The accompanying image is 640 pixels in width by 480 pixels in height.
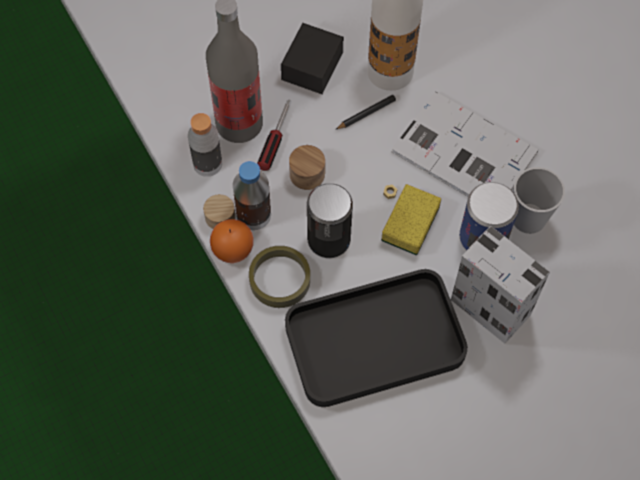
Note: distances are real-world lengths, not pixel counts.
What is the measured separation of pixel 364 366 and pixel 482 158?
38.8cm

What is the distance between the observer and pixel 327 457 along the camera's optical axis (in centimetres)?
161.1

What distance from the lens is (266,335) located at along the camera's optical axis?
5.539ft

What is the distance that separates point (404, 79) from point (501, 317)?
0.446 meters

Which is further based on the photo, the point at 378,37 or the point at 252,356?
the point at 252,356

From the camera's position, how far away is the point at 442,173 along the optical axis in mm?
1794

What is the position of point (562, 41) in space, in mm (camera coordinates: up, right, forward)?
(327, 400, 1915)

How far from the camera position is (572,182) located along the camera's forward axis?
5.905 ft

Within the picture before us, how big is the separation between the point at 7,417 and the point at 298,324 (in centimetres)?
100.0

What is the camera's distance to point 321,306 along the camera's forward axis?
1.704 meters

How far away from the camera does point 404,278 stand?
1703 mm

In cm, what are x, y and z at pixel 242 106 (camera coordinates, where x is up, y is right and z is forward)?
(20.0, -11.6, 173.6)

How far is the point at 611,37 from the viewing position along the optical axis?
1919 millimetres

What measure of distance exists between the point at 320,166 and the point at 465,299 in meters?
0.301

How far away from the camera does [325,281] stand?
1726mm

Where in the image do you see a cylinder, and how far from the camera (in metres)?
(307, 167), 1.761 metres

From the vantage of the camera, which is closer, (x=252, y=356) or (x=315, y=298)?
(x=315, y=298)

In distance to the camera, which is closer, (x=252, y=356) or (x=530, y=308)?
(x=530, y=308)

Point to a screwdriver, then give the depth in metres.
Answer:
(273, 142), 1.803 metres
